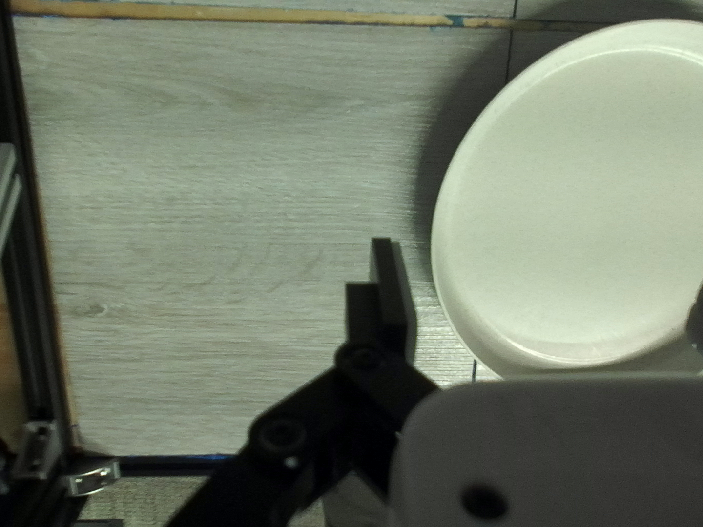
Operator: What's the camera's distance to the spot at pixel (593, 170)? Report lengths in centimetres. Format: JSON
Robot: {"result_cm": 35.3}
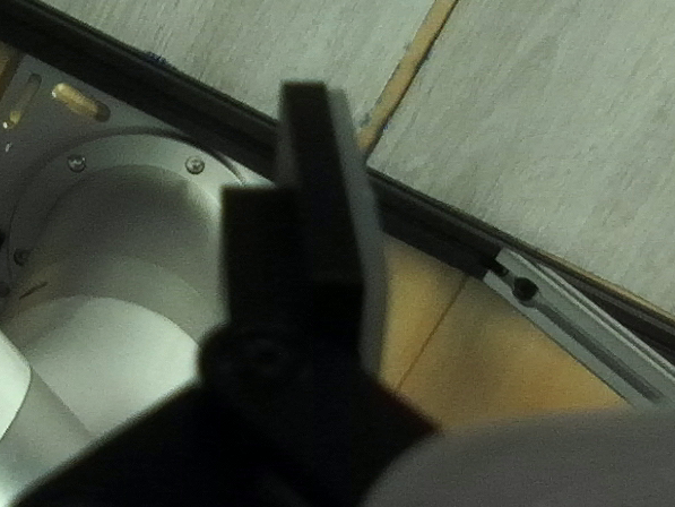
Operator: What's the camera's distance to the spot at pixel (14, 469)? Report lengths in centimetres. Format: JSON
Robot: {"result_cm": 30.7}
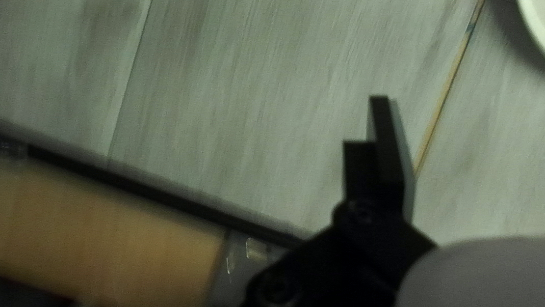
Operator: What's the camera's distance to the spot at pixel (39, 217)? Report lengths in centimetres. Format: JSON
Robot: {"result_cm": 62.8}
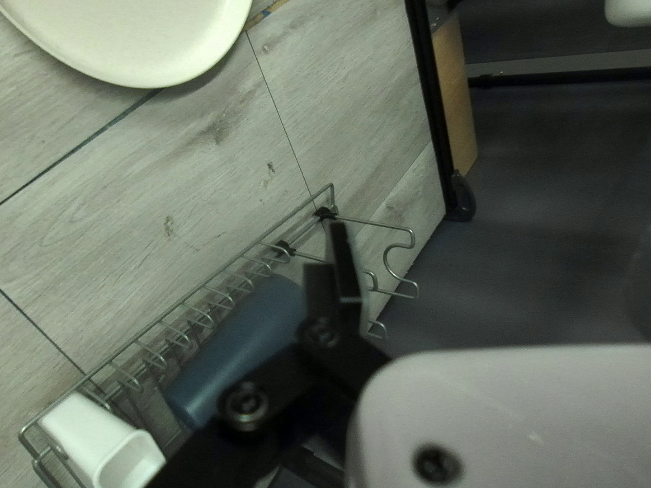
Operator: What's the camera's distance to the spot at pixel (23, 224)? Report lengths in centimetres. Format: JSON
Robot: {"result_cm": 32.7}
